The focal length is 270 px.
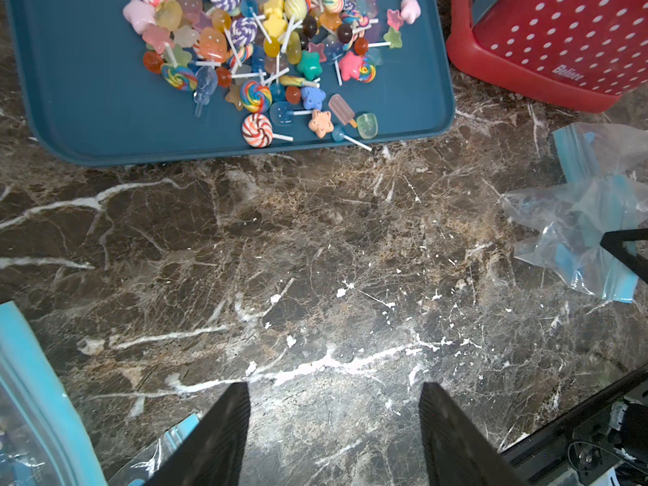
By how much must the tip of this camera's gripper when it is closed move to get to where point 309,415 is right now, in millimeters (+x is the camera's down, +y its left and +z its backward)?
(98, 16, -156)

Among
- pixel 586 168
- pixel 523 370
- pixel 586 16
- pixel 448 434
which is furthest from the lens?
pixel 586 168

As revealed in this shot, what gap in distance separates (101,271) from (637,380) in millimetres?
666

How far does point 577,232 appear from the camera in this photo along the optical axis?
1.066ft

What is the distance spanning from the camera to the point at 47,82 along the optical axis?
21.0cm

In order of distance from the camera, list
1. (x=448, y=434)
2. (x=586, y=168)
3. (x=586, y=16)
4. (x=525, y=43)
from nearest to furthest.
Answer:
(x=448, y=434) → (x=586, y=16) → (x=525, y=43) → (x=586, y=168)

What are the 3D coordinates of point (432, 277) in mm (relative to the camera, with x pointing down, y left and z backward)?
(36, -121, -297)

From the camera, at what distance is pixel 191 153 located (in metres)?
0.234

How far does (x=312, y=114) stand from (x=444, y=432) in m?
0.247

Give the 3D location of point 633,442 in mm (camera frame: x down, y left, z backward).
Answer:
(233, -387, -325)

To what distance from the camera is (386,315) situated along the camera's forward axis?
0.279m

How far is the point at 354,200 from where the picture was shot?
27.7 cm

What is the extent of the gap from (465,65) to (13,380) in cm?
46.6

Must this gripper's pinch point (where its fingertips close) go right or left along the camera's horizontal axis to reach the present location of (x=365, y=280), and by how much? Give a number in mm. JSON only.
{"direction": "right", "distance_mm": 38}

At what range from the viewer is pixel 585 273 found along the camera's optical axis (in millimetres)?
328

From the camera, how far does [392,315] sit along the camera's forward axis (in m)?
0.281

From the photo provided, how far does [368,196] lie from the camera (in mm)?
282

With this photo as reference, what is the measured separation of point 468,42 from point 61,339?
44.7 centimetres

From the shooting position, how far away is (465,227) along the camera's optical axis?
0.313 m

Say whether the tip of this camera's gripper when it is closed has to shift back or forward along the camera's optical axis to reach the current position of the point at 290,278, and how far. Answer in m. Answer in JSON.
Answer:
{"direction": "forward", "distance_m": 0.160}

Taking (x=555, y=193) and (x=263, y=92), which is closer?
(x=263, y=92)

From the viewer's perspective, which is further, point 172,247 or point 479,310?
point 479,310

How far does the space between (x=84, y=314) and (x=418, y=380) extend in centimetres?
30.1

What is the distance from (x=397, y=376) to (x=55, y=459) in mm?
270

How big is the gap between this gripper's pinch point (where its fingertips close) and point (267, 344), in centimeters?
16.3

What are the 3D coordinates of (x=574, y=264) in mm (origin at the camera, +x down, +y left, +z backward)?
(25, -317, -331)
